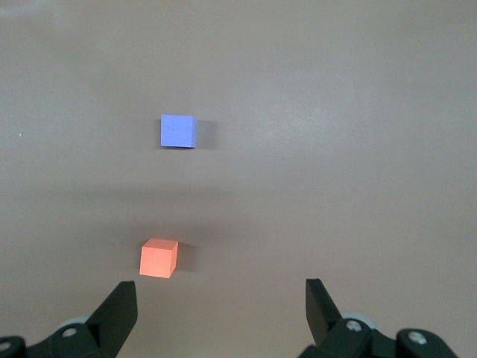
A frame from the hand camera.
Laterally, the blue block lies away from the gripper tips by 10 centimetres left.
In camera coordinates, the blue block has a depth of 55 centimetres.
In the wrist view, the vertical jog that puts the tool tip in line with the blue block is 11 centimetres up.
